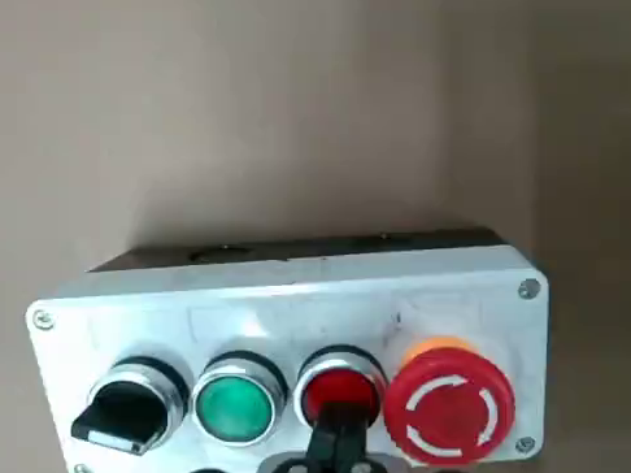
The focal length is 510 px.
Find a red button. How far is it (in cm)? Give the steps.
Position in the image: (449, 403)
Edge pixels: (406, 365), (491, 450)
Size in pixels = √((491 - 406)² + (450 - 365)²) = 120 px
Real size ≈ 3.7 cm
Depth = focal length · real size / size in pixels = 510 · 3.7 / 120 = 15.7 cm
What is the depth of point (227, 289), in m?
0.161
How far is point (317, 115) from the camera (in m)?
0.207
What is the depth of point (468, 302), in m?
0.159
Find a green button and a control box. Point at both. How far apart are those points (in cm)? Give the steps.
Green button: pixel (233, 406), depth ≈ 15.7 cm
Control box: pixel (186, 360), depth ≈ 16.5 cm
Difference across the image ≈ 2.2 cm
Depth difference = 16.5 - 15.7 = 0.8 cm
Distance = √(difference across the image² + depth difference²) = √(2.2² + 0.8²) = 2.3 cm
